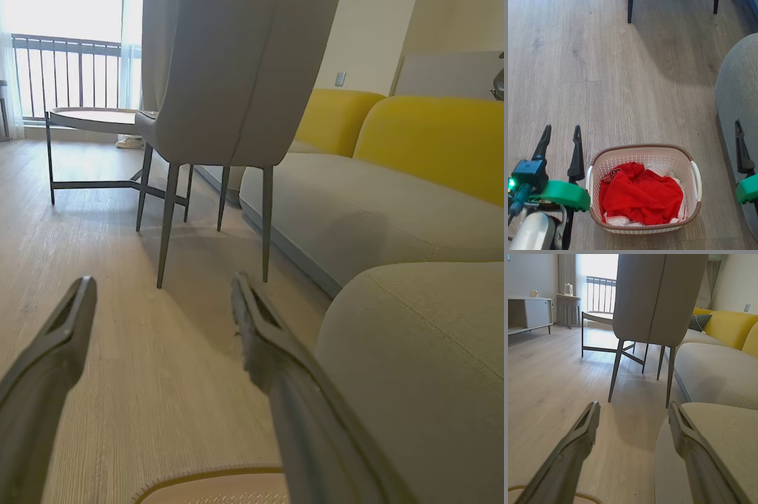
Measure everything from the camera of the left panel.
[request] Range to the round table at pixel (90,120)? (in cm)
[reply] Somewhere near 136 cm.
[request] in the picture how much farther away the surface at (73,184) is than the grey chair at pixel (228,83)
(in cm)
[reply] Approximately 77 cm.
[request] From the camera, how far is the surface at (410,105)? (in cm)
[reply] 183 cm.
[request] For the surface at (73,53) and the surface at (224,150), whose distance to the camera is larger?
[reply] The surface at (73,53) is more distant.
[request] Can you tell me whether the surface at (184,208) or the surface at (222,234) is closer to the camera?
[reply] the surface at (222,234)
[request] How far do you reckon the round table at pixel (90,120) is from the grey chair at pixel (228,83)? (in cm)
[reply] I get 79 cm.
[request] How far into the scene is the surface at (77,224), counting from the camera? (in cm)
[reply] Close to 149 cm.
